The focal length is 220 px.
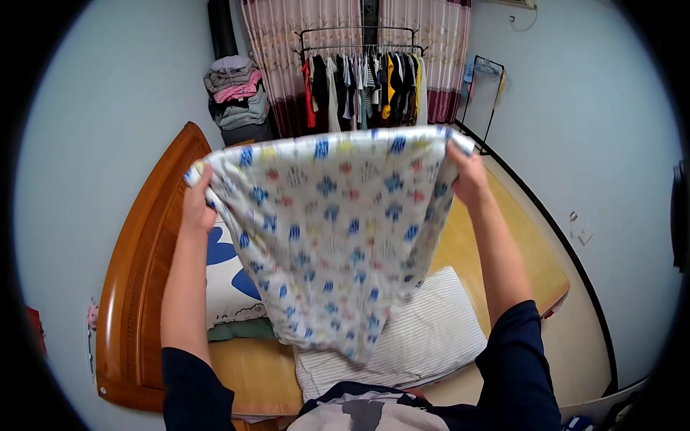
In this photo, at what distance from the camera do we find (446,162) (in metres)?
0.380

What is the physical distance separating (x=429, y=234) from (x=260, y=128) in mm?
2005

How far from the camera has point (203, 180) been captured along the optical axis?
315mm

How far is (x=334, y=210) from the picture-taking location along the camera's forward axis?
46.5cm

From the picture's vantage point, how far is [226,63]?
135.4cm

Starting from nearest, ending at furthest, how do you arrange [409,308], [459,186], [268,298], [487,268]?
[487,268] → [459,186] → [268,298] → [409,308]

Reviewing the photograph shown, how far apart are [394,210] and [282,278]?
32.3 cm

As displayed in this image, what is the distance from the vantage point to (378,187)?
17.03 inches

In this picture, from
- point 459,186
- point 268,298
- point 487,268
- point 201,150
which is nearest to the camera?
point 487,268

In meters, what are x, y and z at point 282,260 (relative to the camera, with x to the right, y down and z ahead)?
(-0.164, 0.103, 0.506)

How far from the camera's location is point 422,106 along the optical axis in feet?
6.447

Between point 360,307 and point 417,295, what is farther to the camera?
point 417,295

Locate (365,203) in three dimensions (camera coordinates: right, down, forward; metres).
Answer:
(0.029, -0.028, 0.456)

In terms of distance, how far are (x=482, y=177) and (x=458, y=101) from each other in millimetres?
3190

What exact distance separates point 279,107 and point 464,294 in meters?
2.582

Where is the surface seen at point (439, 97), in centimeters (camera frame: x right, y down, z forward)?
(128.1, -175.0, 270.8)

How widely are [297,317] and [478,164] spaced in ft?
1.976

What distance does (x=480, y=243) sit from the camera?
1.087 feet

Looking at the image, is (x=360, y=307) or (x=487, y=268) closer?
(x=487, y=268)

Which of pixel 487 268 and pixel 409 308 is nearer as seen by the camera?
pixel 487 268

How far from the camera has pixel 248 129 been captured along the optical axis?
1.877m

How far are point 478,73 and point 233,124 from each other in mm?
2940

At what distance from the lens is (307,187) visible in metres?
0.416
